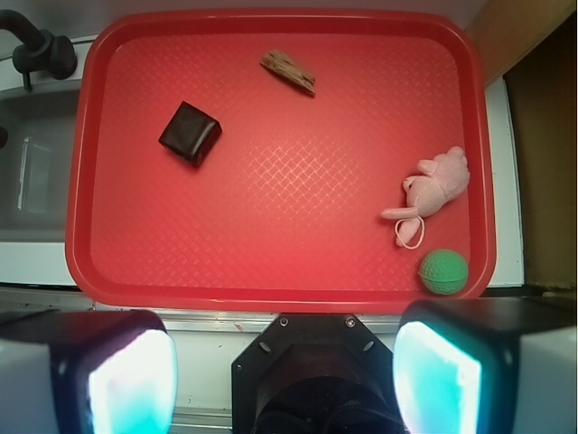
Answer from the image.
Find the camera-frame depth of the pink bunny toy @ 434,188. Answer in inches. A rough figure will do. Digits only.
11

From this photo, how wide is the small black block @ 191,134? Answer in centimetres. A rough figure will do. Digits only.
5

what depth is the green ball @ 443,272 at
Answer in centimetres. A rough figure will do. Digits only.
26

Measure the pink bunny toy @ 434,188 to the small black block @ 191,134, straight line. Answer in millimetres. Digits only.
230

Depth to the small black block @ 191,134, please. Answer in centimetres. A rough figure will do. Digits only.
28

